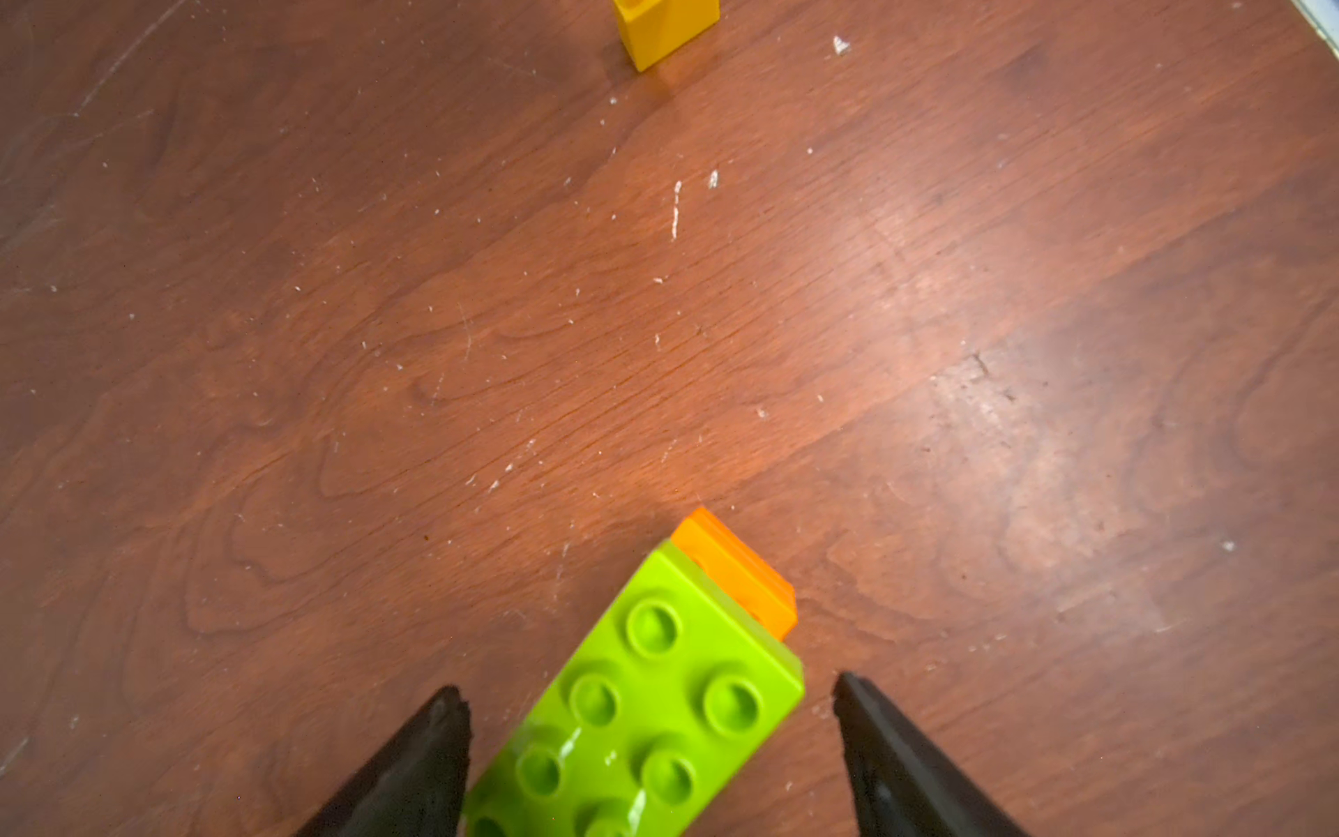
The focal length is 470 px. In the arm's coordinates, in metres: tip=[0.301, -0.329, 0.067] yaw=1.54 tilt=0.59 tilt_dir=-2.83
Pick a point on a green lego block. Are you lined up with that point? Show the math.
Green lego block: at (653, 711)
Spot straight below the gripper: (660, 696)
Gap right in the picture ≈ 0.003 m
Gap up in the picture ≈ 0.005 m (measured parallel to the ground, though from here the point appears below the landing spot)
Picture right, in the arm's axes = (cos(yaw), sin(yaw)) = (cos(1.54), sin(1.54)) = (0.031, 1.000)
Picture up, in the arm's axes = (-sin(yaw), cos(yaw)) = (-1.000, 0.031)
Move = gap right × picture right + gap up × picture up = 0.003 × (0.031, 1.000) + 0.005 × (-1.000, 0.031) = (-0.005, 0.003) m
Target = tip + move = (0.301, -0.329) + (-0.005, 0.003) = (0.296, -0.326) m
Distance to move = √((-0.005)² + 0.003²) = 0.006 m
Lined up (within 0.02 m)? 0.006 < 0.02, so yes
